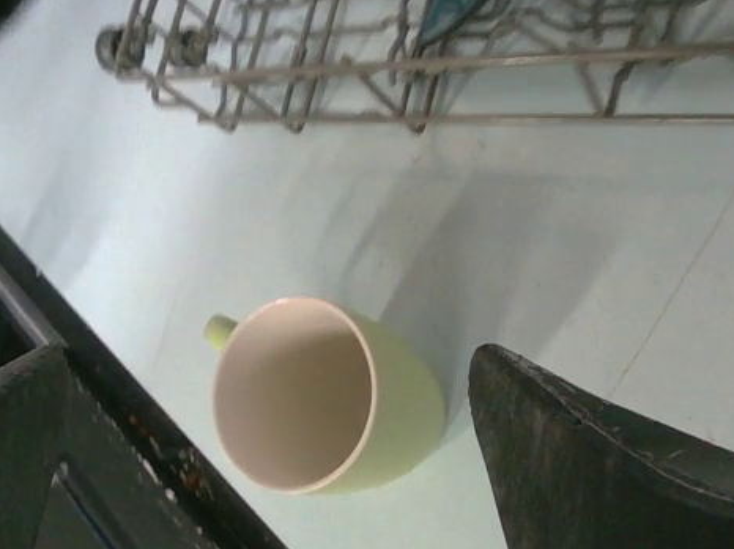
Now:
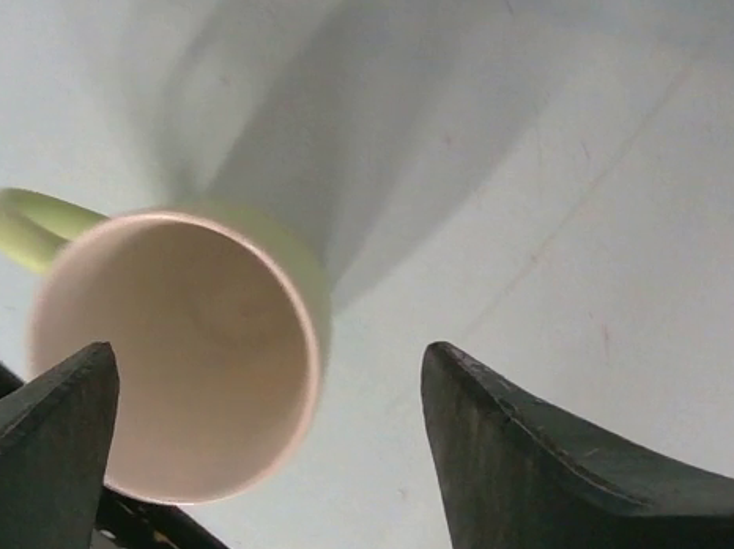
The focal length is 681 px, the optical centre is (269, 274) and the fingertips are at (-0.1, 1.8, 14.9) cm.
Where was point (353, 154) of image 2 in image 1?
[469, 302]
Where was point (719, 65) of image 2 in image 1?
out of view
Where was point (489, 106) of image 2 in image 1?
[567, 256]
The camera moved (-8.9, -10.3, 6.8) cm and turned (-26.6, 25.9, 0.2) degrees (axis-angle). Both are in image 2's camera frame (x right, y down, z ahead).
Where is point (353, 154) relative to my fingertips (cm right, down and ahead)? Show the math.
In image 1: (469, 302)
Lens distortion: small
Corrected for the turn = (469, 302) rotated by (26.6, -25.9, -0.2) degrees = (152, -35)
Parallax in x = 152 − 353 = -201 px
Pixels from centre = 152 − 269 = -117 px
Depth = (focal length × move right − pixels from centre × move ahead) / parallax = (681 × (-8.9) − (-117) × 6.8) / (-201) = (-6060.9 − (-795.6)) / (-201) = -5265.3 / (-201) = 26.2 cm
Right of the camera = (x − centre x) × depth / focal length = (353 − 269) × 26.2 / 681 = 3.2 cm
Down from the camera = (y − centre y) × depth / focal length = (154 − 274) × 26.2 / 681 = -4.6 cm
From the fingertips = (right, down, depth) − fingertips = (3.2, -4.6, 26.2) − (-0.1, 1.8, 14.9) = (3.3, -6.4, 11.3) cm
If I closed now, would that point be between the fingertips? no
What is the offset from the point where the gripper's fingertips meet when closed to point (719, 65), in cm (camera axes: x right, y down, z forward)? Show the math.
In image 1: out of view, so can't triangulate
Estimated depth ≈ 23.7 cm
Right of the camera ≈ 15.9 cm
Down from the camera ≈ -7.4 cm
From the fingertips = (right, down, depth) − fingertips = (15.9, -7.4, 23.7) − (-0.1, 1.8, 14.9) = (16.0, -9.2, 8.8) cm
If I closed now, would that point be between the fingertips? no
